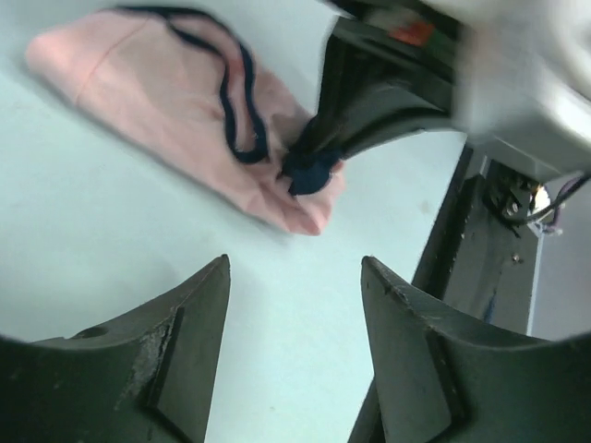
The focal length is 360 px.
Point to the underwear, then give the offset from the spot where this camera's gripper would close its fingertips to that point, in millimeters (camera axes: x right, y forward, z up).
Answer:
(176, 101), offset (-71, 66, 91)

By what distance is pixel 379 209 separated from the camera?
30.0cm

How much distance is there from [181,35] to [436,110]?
0.537 ft

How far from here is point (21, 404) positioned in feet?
0.139

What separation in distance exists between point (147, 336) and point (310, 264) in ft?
0.576

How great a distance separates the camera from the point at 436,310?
9.1cm

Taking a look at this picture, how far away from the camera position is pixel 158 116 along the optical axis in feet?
0.681

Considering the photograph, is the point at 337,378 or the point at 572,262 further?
the point at 572,262

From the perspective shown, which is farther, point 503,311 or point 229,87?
point 503,311

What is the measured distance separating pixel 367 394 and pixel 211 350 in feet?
0.529

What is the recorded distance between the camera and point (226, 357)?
19.5cm

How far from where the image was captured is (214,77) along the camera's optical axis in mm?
231

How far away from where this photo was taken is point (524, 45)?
100 mm

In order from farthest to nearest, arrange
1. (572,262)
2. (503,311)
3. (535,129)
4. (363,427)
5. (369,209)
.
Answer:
(572,262), (503,311), (369,209), (363,427), (535,129)

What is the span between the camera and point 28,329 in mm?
151

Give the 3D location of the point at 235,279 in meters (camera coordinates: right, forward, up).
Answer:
(-0.037, 0.210, -0.032)

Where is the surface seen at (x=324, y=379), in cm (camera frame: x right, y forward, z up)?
(1.6, 22.6, -9.8)
